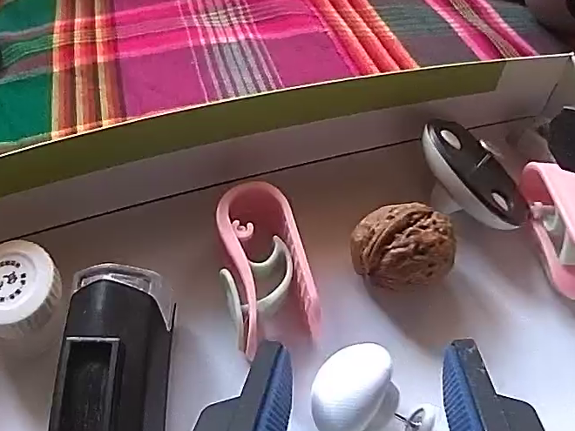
> To put the black case at (104,367) where the white cap at (12,284) is, should it go right or left in the photo? Answer in JSON.
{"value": "left"}
> Horizontally in the image, is the white egg-shaped knob on the left or the right of the black case at (104,367)? Answer in JSON.
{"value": "right"}
> For the black case at (104,367) to reach the black disc, which depth direction relative to the camera is needed: farther or closer? Answer in JSON.
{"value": "farther"}
